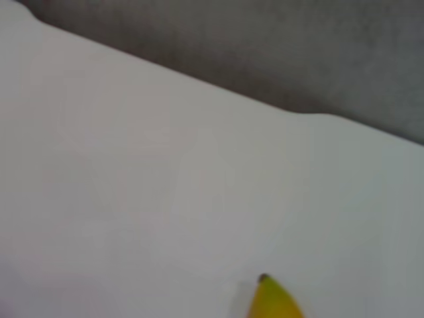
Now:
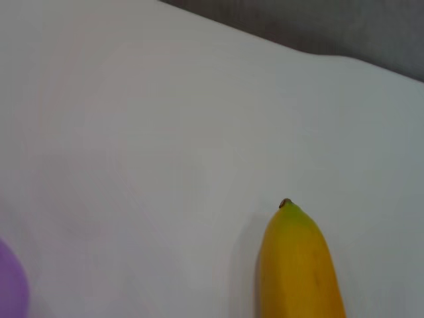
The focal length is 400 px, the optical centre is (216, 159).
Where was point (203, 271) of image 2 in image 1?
out of view
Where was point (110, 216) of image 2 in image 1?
[110, 294]
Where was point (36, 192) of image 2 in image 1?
[44, 273]
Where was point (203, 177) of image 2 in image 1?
[193, 249]
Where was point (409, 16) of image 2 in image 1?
[381, 80]
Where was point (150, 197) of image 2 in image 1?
[145, 273]
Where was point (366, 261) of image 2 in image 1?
out of view
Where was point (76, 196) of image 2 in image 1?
[79, 275]
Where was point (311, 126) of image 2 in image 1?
[291, 189]
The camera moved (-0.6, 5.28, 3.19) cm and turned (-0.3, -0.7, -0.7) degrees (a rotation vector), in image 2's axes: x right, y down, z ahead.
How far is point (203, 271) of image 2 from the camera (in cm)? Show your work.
In image 1: out of view, so can't triangulate
Depth ≈ 21.8 cm
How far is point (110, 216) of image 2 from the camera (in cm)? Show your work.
In image 1: (110, 294)
Lens distortion: small
Corrected for the turn = (110, 294) rotated by (0.3, 0.7, 0.7) degrees = (114, 290)
Disparity in y = 290 − 216 = 74 px
Pixels from centre = 290 − 159 = 131 px
Depth = (focal length × move down − pixels from centre × move ahead) / disparity = (400 × 5.28 − 131 × 3.19) / 74 = (2112 − 417.89) / 74 = 1694.11 / 74 = 22.9 cm
